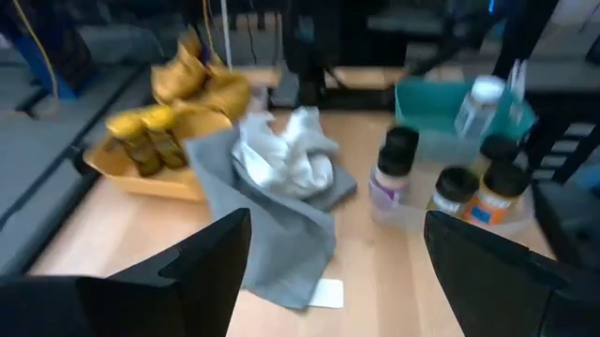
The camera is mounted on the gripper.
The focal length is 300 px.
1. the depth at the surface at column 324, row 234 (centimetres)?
I'd say 39.2cm.
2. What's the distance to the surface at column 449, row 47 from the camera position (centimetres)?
Depth: 59.3cm.
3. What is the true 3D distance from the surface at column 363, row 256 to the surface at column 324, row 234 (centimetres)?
Roughly 6.5cm in a straight line.
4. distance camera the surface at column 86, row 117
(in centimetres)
Estimated at 224.7cm.
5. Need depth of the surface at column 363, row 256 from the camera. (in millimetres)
Maybe 410mm.
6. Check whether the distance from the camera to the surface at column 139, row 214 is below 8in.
no
